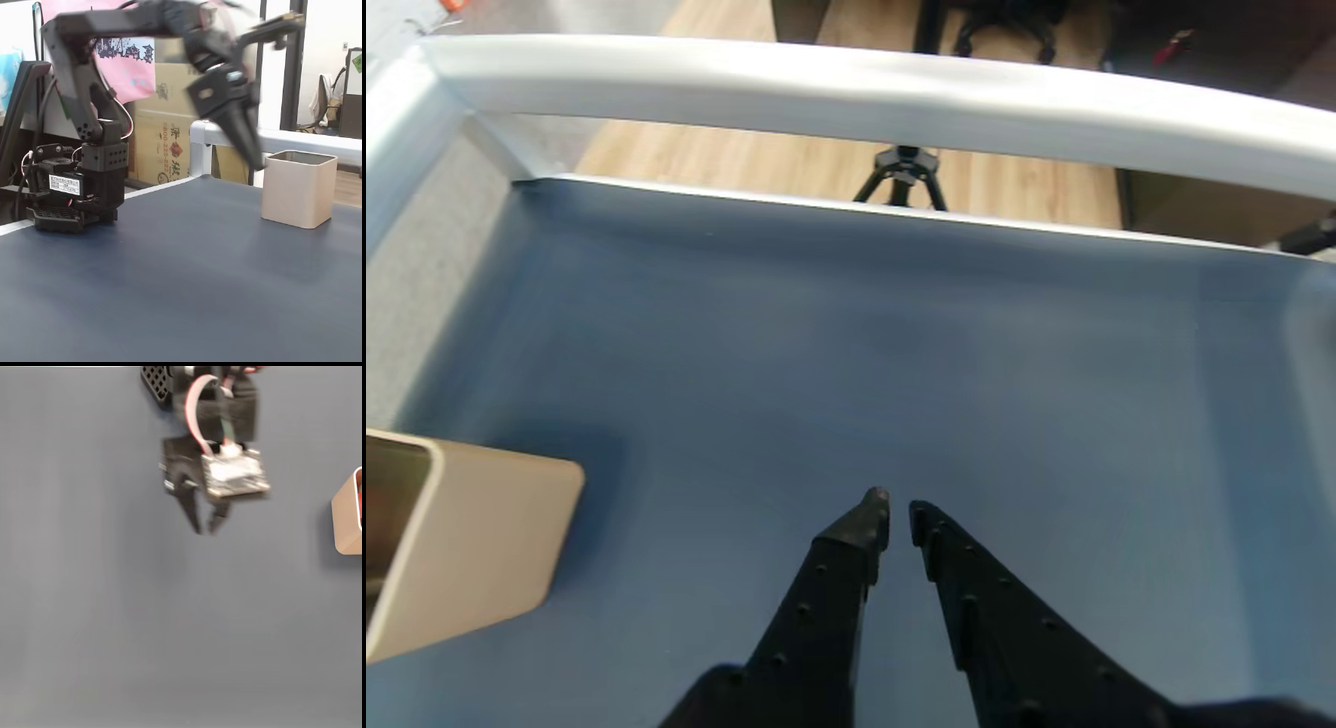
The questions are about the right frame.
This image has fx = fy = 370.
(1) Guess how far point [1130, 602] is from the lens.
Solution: 208 mm
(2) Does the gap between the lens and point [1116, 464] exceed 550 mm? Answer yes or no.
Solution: no
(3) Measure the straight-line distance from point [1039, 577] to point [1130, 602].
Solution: 52 mm
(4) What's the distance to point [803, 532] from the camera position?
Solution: 216 mm
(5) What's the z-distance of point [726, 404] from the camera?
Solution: 235 mm
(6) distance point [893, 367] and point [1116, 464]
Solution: 148 mm
